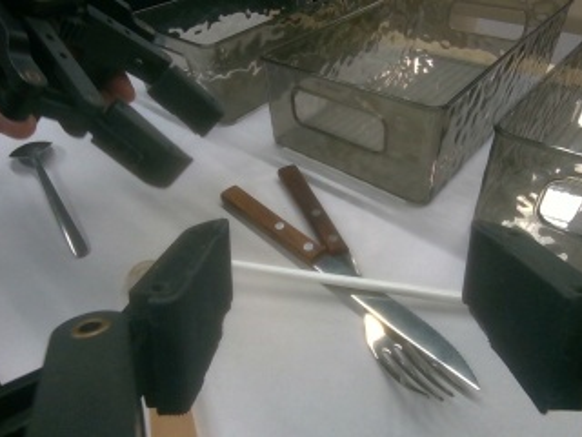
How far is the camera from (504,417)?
170mm

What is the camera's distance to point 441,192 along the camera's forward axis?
0.933 feet

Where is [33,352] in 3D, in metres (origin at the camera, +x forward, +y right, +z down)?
(0.223, -0.140, 0.073)

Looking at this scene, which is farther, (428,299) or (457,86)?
(457,86)

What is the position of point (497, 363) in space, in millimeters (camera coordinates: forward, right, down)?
(188, 102, 71)

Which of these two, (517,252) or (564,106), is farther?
(564,106)

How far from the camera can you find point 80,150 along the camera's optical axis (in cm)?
37.5

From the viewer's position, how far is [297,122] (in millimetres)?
312

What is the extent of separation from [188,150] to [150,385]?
0.312 metres

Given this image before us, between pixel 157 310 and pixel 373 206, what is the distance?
232 millimetres

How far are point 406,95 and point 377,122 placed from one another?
0.147 metres

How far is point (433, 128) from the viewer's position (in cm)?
23.2

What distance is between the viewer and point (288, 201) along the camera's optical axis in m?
0.294

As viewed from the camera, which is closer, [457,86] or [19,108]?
[19,108]

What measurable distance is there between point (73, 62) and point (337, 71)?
0.847 feet

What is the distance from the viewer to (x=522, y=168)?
20.1cm

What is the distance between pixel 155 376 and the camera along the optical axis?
0.068 meters

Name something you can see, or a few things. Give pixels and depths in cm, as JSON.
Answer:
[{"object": "metal spoon", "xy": [50, 195], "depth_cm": 32.2}]
